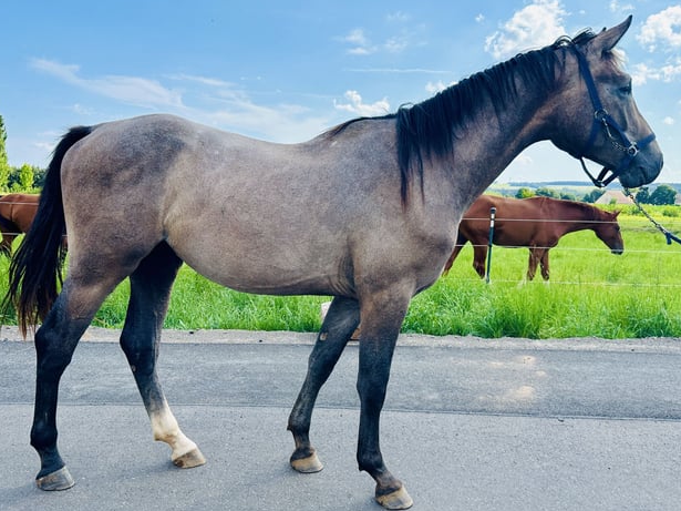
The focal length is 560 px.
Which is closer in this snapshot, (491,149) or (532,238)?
(491,149)

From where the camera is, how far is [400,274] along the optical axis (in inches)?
95.5

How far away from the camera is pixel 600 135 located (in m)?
2.63

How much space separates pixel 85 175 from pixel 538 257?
9.13 m

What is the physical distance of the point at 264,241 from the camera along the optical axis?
243 centimetres

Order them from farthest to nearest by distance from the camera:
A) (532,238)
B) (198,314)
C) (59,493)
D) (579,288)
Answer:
(532,238) → (579,288) → (198,314) → (59,493)

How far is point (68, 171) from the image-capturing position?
2572mm

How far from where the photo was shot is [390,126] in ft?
8.67

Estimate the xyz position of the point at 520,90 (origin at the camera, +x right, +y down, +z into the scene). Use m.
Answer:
(0.83, -0.76, 2.62)

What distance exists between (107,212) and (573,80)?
7.22 feet

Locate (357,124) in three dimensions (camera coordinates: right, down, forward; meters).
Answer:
(0.08, -0.63, 2.70)

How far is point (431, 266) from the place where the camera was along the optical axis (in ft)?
8.21

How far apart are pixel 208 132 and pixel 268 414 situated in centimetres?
175

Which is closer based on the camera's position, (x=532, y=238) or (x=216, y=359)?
(x=216, y=359)

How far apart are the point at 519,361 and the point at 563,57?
2.83 m

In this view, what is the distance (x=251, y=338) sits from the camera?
203 inches

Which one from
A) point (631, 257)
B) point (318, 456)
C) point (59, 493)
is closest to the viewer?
point (59, 493)

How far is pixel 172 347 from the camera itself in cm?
480

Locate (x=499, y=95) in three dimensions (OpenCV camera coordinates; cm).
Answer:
(73, -73, 262)

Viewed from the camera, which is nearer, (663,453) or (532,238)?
(663,453)

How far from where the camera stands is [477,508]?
2443 mm

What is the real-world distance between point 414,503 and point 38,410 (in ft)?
5.83

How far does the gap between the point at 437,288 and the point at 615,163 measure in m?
4.21
